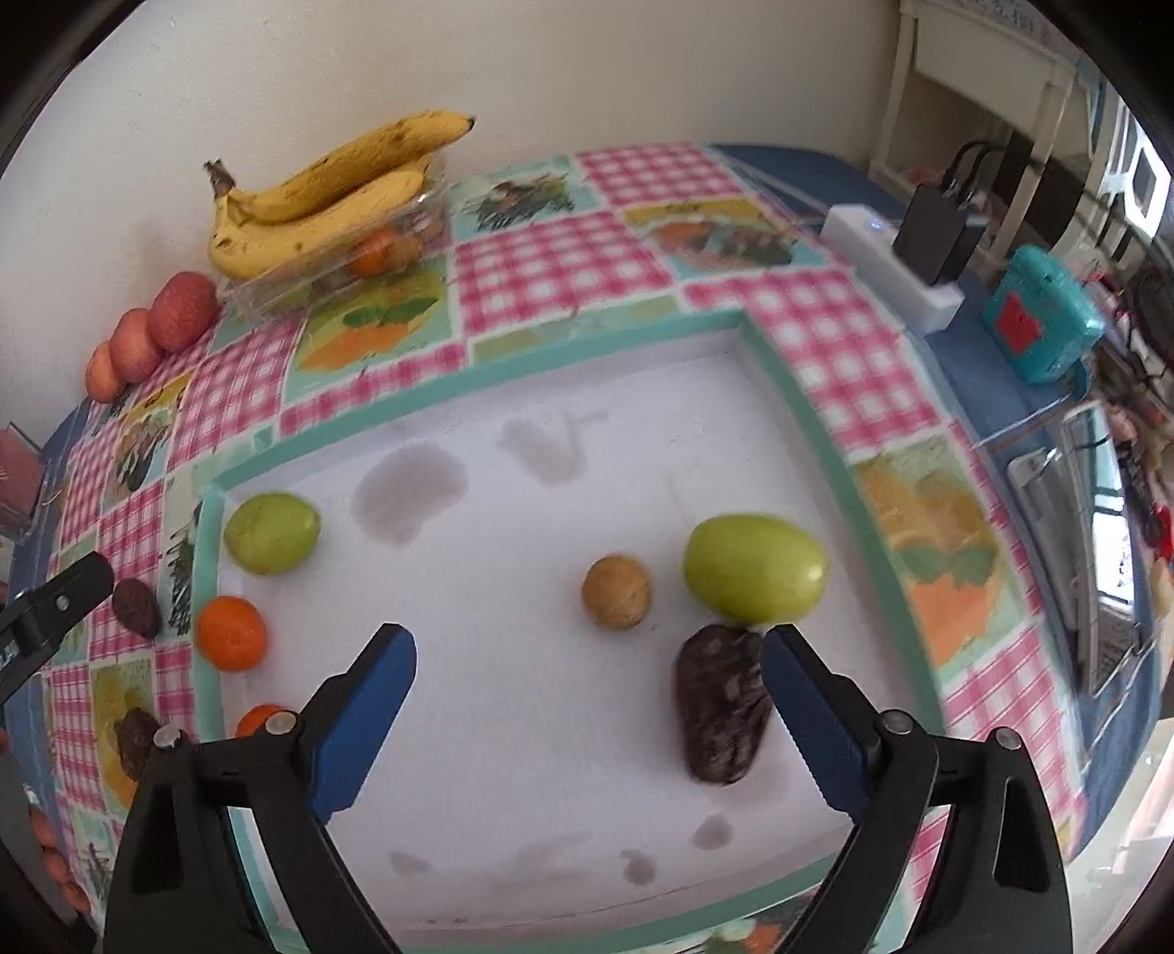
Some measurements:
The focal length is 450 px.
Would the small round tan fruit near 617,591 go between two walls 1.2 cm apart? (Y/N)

N.

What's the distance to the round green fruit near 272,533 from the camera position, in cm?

It's about 15 cm away.

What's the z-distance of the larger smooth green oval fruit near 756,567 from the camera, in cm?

The depth is 13 cm.

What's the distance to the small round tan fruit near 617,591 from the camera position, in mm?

The camera is 146 mm from the small round tan fruit near 617,591.

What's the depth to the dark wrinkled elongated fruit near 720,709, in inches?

The camera is 5 in from the dark wrinkled elongated fruit near 720,709.

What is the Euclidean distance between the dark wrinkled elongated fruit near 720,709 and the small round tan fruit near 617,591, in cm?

I'd say 5 cm.

